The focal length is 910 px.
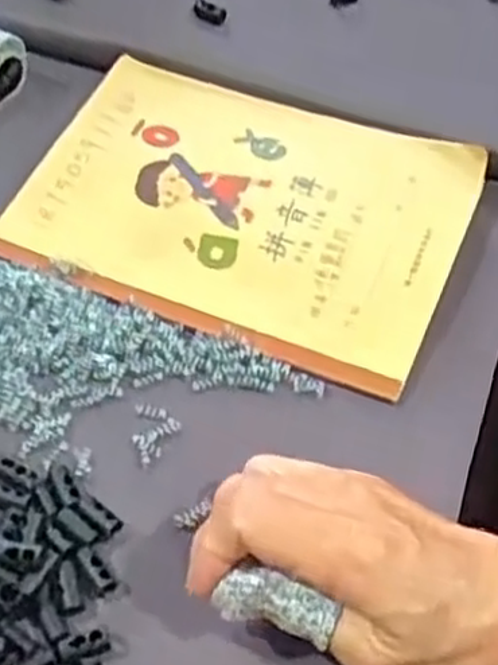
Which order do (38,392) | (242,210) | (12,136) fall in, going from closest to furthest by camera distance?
(38,392) → (242,210) → (12,136)

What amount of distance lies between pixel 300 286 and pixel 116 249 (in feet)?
0.295

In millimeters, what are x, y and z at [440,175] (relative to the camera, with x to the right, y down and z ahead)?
(94, -77, 444)

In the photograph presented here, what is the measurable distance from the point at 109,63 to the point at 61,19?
42 millimetres

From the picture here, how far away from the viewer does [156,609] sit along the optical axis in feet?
1.117

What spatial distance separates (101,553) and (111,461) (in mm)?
41

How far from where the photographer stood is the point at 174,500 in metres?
0.365

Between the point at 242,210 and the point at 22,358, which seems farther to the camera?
the point at 242,210

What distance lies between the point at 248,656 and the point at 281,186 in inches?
8.80

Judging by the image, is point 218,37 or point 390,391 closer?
point 390,391

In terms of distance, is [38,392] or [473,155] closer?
[38,392]

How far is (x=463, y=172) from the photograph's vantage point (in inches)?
17.39

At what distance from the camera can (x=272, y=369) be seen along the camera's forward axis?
15.67 inches

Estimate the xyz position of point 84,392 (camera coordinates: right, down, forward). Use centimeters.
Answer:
(-7.1, 2.6, 39.2)

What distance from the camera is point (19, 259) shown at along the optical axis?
0.432 metres

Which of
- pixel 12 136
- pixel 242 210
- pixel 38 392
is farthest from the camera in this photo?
pixel 12 136

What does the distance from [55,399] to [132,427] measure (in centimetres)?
3.6

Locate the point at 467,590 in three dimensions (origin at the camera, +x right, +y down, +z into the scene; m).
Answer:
(0.071, 0.084, 0.295)

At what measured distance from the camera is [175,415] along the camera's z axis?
15.26 inches

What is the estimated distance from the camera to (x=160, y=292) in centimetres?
42.2

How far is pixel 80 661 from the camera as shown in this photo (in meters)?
0.326

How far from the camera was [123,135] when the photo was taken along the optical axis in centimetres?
47.2

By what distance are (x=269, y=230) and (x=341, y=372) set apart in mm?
80
